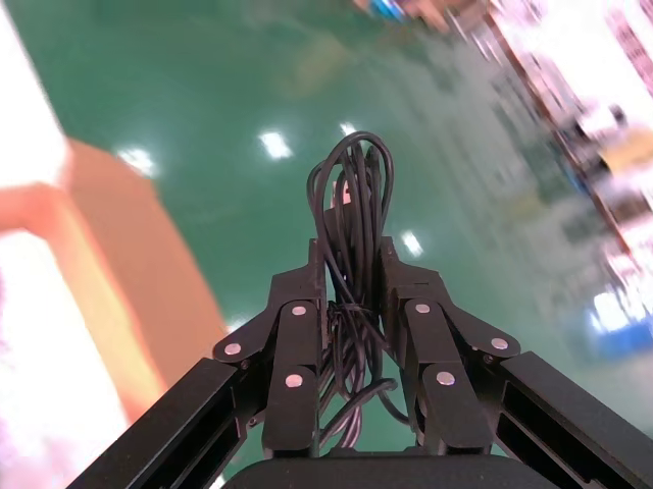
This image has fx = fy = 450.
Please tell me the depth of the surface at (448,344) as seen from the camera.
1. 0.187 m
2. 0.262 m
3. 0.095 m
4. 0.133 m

3

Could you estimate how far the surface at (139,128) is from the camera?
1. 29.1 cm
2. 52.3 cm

2

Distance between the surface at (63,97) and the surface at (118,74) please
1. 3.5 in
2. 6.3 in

1

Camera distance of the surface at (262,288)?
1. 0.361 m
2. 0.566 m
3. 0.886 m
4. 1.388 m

2

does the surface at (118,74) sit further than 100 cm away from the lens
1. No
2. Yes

1

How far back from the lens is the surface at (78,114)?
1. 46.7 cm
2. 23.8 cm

1

